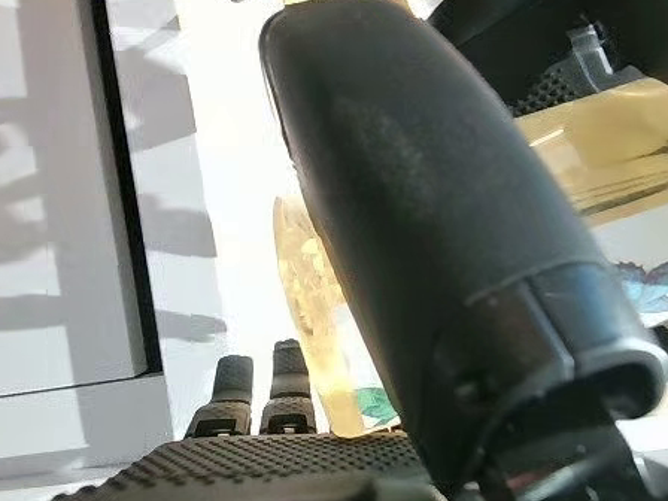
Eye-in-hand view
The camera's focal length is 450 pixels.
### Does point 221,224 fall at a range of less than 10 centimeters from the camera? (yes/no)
No

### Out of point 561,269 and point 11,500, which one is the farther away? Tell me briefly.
Looks like point 11,500.

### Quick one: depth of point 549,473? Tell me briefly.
Approximately 5.1 centimeters.

